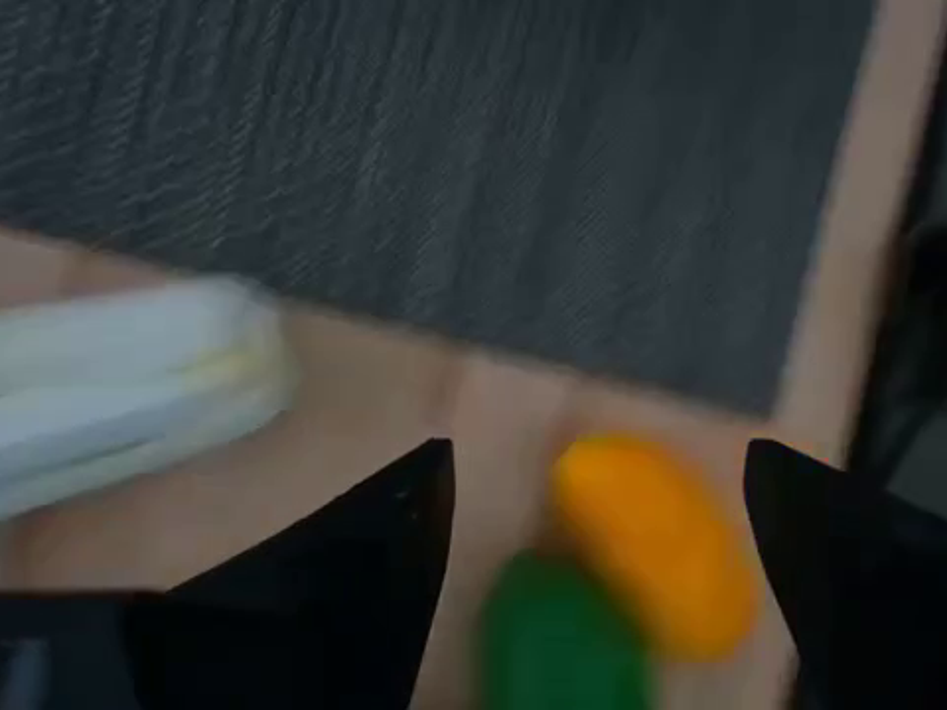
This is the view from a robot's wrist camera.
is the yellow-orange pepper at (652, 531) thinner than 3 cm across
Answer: no
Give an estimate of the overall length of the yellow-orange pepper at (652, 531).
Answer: I'd say 10.8 cm.
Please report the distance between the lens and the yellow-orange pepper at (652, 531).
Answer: The depth is 24.5 cm.
